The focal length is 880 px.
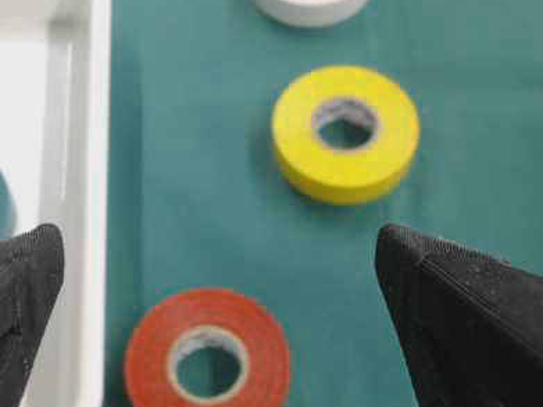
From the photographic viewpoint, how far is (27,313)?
143 millimetres

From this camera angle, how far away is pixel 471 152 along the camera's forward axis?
1.559 feet

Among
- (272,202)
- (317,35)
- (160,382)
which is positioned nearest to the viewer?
(160,382)

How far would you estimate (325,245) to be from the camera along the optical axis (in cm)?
44.6

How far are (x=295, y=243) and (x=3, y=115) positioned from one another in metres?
0.176

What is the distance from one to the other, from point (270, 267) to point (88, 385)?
0.115 m

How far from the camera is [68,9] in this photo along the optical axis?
50.4 cm

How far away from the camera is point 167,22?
20.21 inches

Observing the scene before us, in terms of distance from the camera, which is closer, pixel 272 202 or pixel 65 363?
pixel 65 363

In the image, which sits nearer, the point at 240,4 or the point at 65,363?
the point at 65,363

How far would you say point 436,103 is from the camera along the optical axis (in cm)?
49.0

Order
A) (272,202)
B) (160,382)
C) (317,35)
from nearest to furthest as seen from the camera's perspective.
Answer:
1. (160,382)
2. (272,202)
3. (317,35)

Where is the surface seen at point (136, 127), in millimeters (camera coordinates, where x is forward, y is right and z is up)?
(477, -73, 42)

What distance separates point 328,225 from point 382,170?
1.53 inches

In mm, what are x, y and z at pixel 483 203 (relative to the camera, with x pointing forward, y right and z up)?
(460, 108, 0)

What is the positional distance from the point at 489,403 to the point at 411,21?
409 millimetres

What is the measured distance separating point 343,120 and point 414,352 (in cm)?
34.1

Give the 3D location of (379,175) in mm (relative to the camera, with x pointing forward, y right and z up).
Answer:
(446, 54, 14)

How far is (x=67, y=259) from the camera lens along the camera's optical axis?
0.441 meters

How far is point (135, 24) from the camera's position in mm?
513

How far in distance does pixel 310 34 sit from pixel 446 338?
0.398 m

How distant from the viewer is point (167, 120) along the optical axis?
1.575 ft

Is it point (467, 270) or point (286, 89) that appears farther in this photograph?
point (286, 89)
